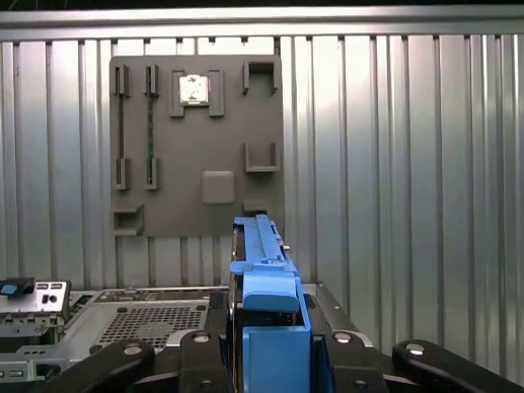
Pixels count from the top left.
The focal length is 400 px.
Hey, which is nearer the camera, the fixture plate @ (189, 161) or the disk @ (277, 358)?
the disk
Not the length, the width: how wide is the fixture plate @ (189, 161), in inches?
8.1 inches
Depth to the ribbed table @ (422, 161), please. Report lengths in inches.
19.6 inches
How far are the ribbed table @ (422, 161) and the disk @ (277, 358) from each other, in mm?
439 millimetres
